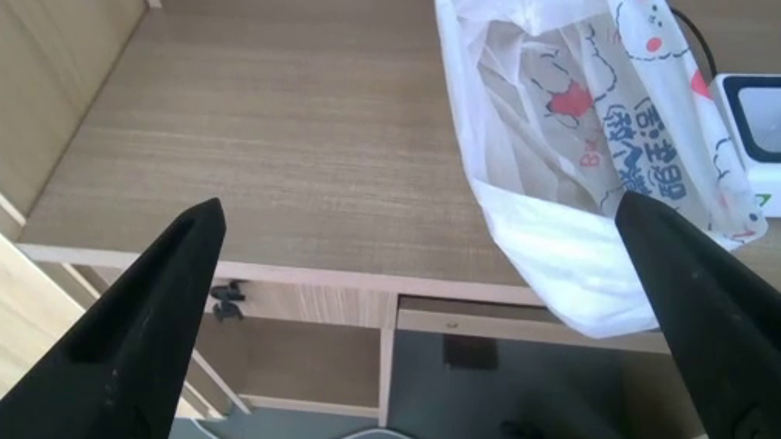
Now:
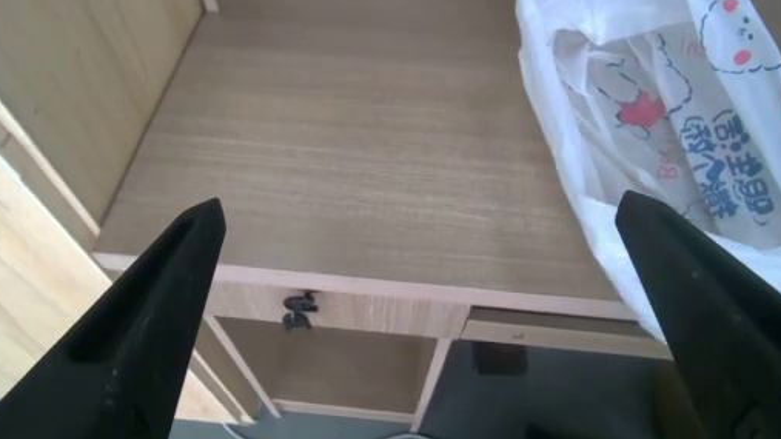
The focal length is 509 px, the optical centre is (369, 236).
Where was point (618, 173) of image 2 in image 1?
[539, 161]
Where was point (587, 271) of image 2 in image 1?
[497, 257]
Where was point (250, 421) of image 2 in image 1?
[219, 416]
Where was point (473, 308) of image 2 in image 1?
[400, 297]
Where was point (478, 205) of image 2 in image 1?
[401, 194]
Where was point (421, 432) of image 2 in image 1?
[389, 426]
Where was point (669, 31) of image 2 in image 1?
[596, 21]
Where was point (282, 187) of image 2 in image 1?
[208, 178]
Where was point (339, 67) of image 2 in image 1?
[276, 60]
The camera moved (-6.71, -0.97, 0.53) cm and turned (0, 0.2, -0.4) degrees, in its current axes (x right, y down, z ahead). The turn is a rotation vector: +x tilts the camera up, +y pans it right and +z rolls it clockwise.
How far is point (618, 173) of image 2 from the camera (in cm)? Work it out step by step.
Same point in image 1: (539, 161)
Lens distortion: small
Corrected for the turn = (539, 161) rotated by (0, -0.2, 0.4) degrees = (538, 162)
Disparity in x = 538 − 618 = -80 px
Pixels from centre = 538 − 369 = 169 px
Depth = (focal length × move right − pixels from centre × move ahead) ÷ disparity = (509 × (-6.71) − 169 × 0.53) ÷ (-80) = (-3415.39 − 89.57) ÷ (-80) = -3504.96 ÷ (-80) = 43.8 cm
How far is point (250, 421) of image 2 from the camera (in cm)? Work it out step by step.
Same point in image 1: (219, 416)
Lens distortion: small
Corrected for the turn = (219, 416) rotated by (0, -0.2, 0.4) degrees = (216, 415)
Disparity in x = 216 − 250 = -34 px
Pixels from centre = 216 − 369 = -153 px
Depth = (focal length × move right − pixels from centre × move ahead) ÷ disparity = (509 × (-6.71) − (-153) × 0.53) ÷ (-34) = (-3415.39 − (-81.09)) ÷ (-34) = -3334.3 ÷ (-34) = 98.1 cm
